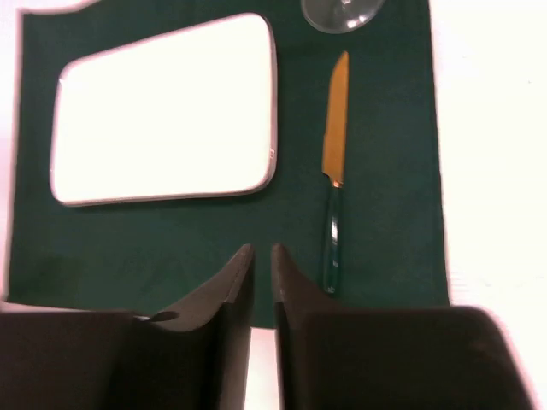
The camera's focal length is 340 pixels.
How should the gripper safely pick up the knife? By the handle, avoiding the blade
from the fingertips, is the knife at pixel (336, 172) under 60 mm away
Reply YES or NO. NO.
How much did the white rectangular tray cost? The photo can't show what the tray cost.
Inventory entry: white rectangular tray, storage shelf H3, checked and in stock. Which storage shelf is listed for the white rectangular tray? Shelf H3
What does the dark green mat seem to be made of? It looks like it is made of fabric.
